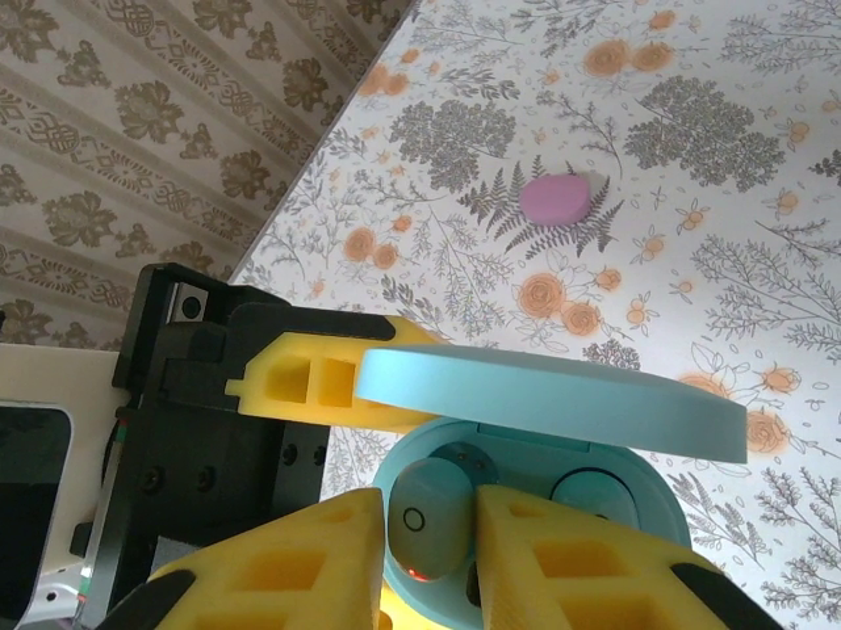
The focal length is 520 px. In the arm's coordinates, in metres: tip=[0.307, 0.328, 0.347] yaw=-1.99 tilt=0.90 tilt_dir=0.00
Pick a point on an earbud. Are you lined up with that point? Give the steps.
Earbud: at (434, 495)
Where the gripper would land if it went straight down: (430, 509)
Error right in the image ≈ 0.005 m
Error up in the image ≈ 0.002 m
Image right, in the arm's axes = (cos(yaw), sin(yaw)) = (cos(-1.99), sin(-1.99)) = (-0.407, -0.913)
Image up, in the arm's axes = (-sin(yaw), cos(yaw)) = (0.913, -0.407)
Move = error right * image right + error up * image up = 0.005 * (-0.407, -0.913) + 0.002 * (0.913, -0.407) = (0.000, -0.005) m
New position = tip + move = (0.307, 0.328) + (0.000, -0.005) = (0.307, 0.323) m
Length of the move = sqrt(0.000^2 + (-0.005)^2) = 0.005 m
Lined up (within 0.02 m)? 0.005 < 0.02, so yes
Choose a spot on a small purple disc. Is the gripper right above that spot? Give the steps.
Small purple disc: at (553, 200)
Where the gripper would land if it went straight down: (430, 509)
Error right in the image ≈ -0.028 m (measured in the arm's xy plane; from this camera angle, the point appears right of the landing spot)
Error up in the image ≈ 0.246 m
Image right, in the arm's axes = (cos(yaw), sin(yaw)) = (cos(-1.99), sin(-1.99)) = (-0.407, -0.913)
Image up, in the arm's axes = (-sin(yaw), cos(yaw)) = (0.913, -0.407)
Move = error right * image right + error up * image up = -0.028 * (-0.407, -0.913) + 0.246 * (0.913, -0.407) = (0.236, -0.075) m
New position = tip + move = (0.307, 0.328) + (0.236, -0.075) = (0.543, 0.253) m
Length of the move = sqrt(0.236^2 + (-0.075)^2) = 0.248 m
Lined up (within 0.02 m)? 0.248 >= 0.02, so no
